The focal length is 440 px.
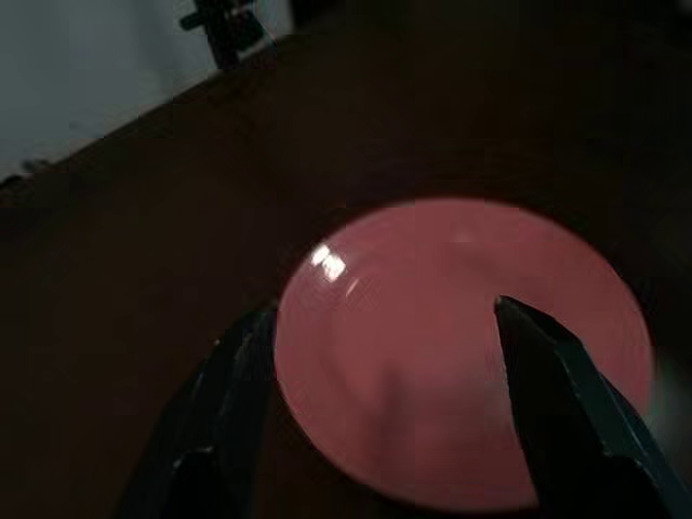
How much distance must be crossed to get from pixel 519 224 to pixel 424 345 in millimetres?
102

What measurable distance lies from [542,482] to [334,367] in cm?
16.1

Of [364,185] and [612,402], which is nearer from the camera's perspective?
[612,402]

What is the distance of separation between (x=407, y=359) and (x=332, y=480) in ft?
0.231

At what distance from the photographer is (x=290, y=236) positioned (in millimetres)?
315

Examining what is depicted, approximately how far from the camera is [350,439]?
202mm

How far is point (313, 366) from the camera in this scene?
9.22 inches

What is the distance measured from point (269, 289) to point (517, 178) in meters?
0.197

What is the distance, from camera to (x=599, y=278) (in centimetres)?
24.1

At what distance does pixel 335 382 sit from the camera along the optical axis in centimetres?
22.7

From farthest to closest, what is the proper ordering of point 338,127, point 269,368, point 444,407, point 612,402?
point 338,127
point 444,407
point 269,368
point 612,402

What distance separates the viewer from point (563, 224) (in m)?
0.285

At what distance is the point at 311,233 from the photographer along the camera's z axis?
0.314m

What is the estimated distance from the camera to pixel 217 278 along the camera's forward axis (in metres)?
0.298

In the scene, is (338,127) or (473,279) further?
(338,127)

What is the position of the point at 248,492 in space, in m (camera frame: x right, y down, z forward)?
(-0.018, 0.041, 0.077)

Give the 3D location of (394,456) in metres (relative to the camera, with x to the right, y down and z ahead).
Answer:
(0.020, 0.089, 0.196)

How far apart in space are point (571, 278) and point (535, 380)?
0.186 metres

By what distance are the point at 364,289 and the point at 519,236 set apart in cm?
10.1

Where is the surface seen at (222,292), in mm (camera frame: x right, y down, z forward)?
(-83, 23, 288)

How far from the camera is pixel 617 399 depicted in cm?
7.0

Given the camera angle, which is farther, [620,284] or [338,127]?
[338,127]

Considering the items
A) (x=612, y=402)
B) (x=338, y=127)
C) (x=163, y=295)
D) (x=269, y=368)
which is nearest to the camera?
(x=612, y=402)
